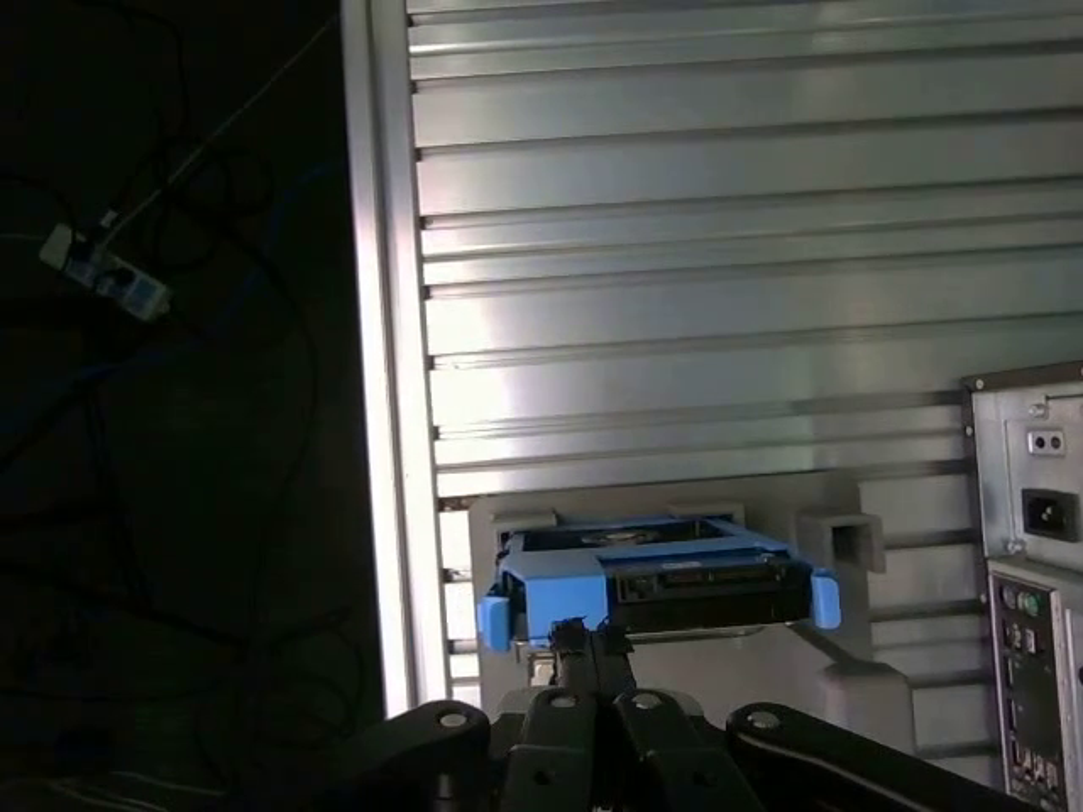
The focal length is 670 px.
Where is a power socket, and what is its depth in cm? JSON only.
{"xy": [110, 278], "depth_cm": 112.6}
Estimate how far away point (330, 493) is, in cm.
115.1
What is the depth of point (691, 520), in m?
0.33
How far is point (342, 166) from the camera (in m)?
1.18
